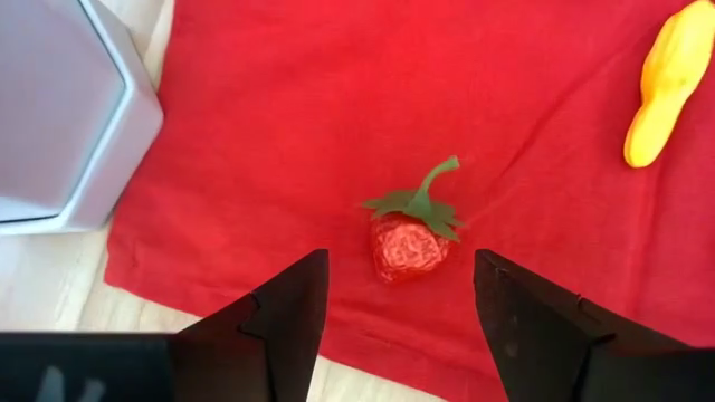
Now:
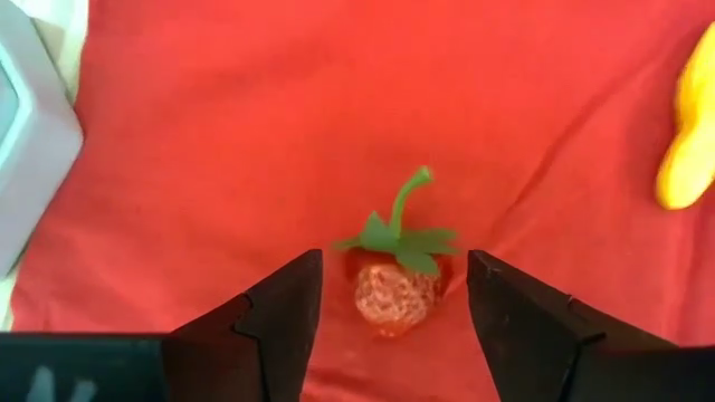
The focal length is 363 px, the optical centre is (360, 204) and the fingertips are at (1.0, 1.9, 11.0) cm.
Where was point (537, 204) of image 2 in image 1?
[526, 167]
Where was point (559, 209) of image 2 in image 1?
[544, 170]
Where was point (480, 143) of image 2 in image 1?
[481, 120]
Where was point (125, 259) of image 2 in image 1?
[195, 211]
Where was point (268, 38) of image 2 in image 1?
[312, 38]
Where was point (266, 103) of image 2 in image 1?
[309, 89]
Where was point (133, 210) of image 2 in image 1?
[201, 173]
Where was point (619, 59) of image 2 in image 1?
[595, 49]
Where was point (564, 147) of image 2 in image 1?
[548, 122]
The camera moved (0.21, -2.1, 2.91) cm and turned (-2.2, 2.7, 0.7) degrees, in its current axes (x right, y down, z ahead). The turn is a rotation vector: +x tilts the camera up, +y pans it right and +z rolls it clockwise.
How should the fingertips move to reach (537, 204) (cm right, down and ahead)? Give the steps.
In image 1: (526, 167)
Lens distortion: small
Without the rotation = (526, 167) rotated by (2.2, -2.7, -0.7) degrees = (506, 152)
Shift in y = 152 − 204 = -52 px
Pixels from centre = 152 − 204 = -52 px
Depth = (focal length × move down − pixels from centre × move ahead) ÷ shift = (363 × (-2.1) − (-52) × 2.91) ÷ (-52) = (-762.3 − (-151.32)) ÷ (-52) = -610.98 ÷ (-52) = 11.7 cm
Right of the camera = (x − centre x) × depth ÷ focal length = (537 − 360) × 11.7 ÷ 363 = 5.7 cm
Down from the camera = (y − centre y) × depth ÷ focal length = (204 − 204) × 11.7 ÷ 363 = 0.0 cm
Offset = (right, down, depth) − fingertips = (5.7, 0.0, 11.7) − (1.0, 1.9, 11.0) = (4.7, -1.9, 0.7) cm
Between the fingers? maybe
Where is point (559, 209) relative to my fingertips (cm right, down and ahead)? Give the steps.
In image 1: (544, 170)
Lens distortion: small
Without the rotation = (544, 170) rotated by (2.2, -2.7, -0.7) degrees = (523, 155)
Shift in y = 155 − 209 = -54 px
Pixels from centre = 155 − 204 = -49 px
Depth = (focal length × move down − pixels from centre × move ahead) ÷ shift = (363 × (-2.1) − (-49) × 2.91) ÷ (-54) = (-762.3 − (-142.59)) ÷ (-54) = -619.71 ÷ (-54) = 11.5 cm
Right of the camera = (x − centre x) × depth ÷ focal length = (559 − 360) × 11.5 ÷ 363 = 6.3 cm
Down from the camera = (y − centre y) × depth ÷ focal length = (209 − 204) × 11.5 ÷ 363 = 0.2 cm
Offset = (right, down, depth) − fingertips = (6.3, 0.2, 11.5) − (1.0, 1.9, 11.0) = (5.3, -1.7, 0.5) cm
Between the fingers? no
